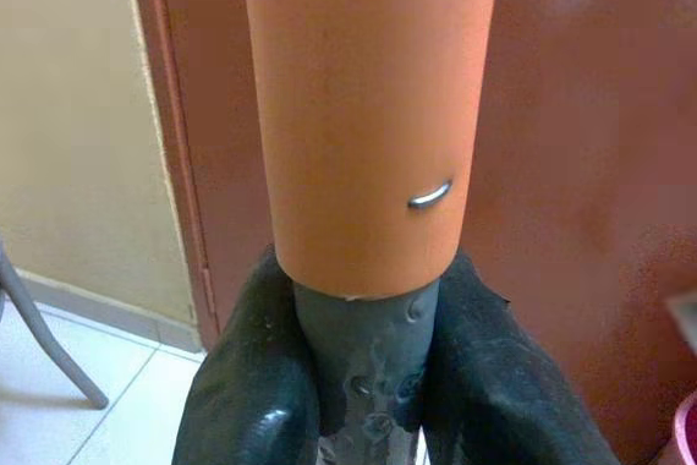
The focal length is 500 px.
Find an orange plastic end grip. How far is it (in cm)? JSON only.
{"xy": [369, 40], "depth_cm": 5.3}
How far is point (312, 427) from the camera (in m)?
0.067
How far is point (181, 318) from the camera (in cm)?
102.0
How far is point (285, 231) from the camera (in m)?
0.062
